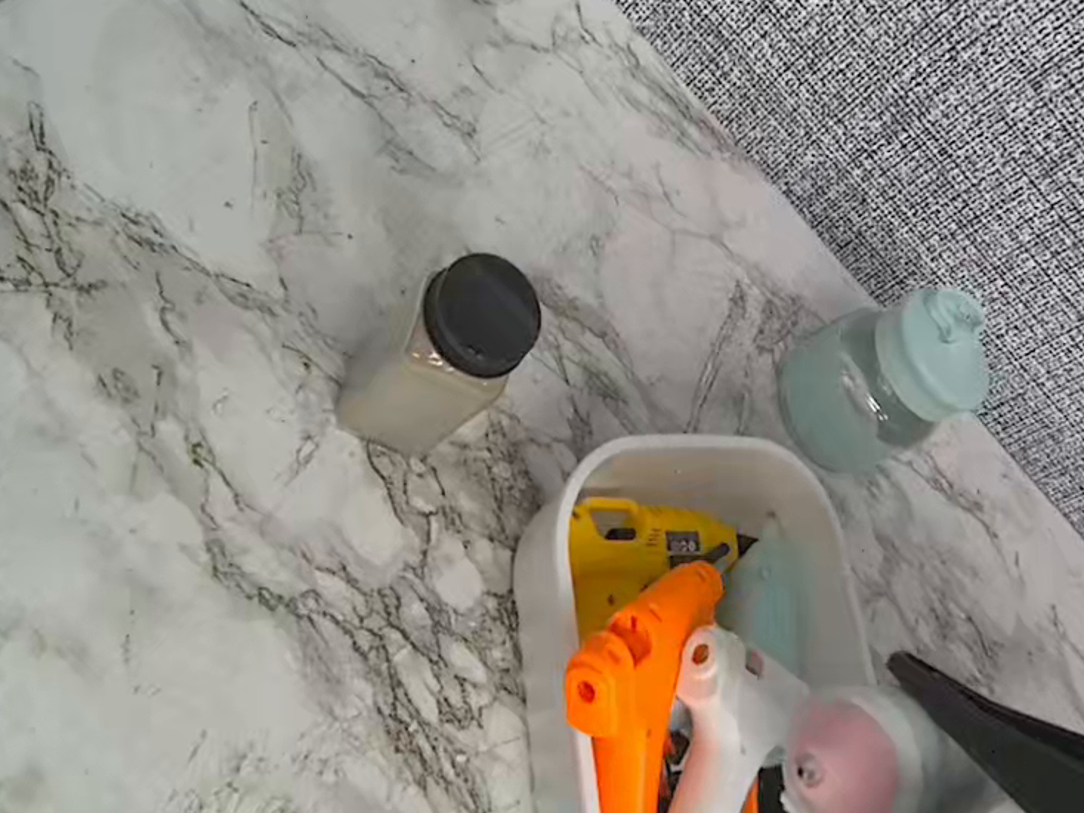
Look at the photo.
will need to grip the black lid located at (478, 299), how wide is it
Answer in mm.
The black lid located at (478, 299) is approximately 41 millimeters in width.
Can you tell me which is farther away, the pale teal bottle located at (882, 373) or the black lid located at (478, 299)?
Comparing the pale teal bottle located at (882, 373) with the black lid located at (478, 299), the object at greater depth is the pale teal bottle.
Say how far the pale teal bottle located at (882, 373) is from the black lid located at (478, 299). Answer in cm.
The real-world distance between the pale teal bottle located at (882, 373) and the black lid located at (478, 299) is approximately 24.8 centimeters.
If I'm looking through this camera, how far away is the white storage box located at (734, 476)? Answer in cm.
The camera is separated from the white storage box located at (734, 476) by 48.6 centimeters.
